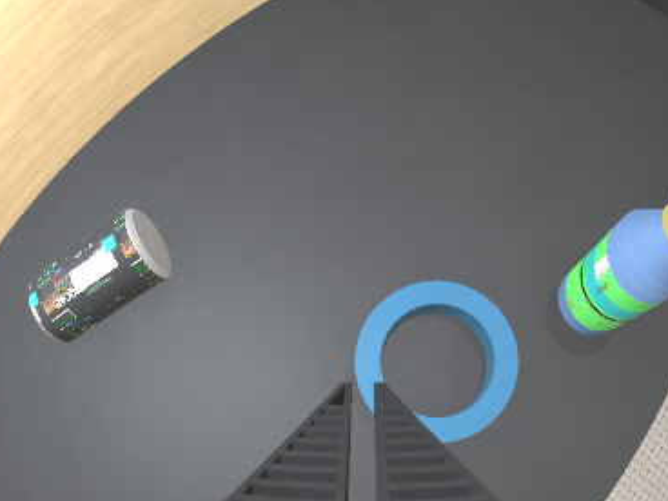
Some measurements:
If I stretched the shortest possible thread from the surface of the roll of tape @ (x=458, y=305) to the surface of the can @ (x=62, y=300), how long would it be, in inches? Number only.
6.3
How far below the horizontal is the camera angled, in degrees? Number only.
64
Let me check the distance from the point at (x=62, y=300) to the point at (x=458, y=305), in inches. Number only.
11.8
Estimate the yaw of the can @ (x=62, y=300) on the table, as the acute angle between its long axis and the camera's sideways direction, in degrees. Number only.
29
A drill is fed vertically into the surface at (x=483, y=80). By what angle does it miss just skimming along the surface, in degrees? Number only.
90
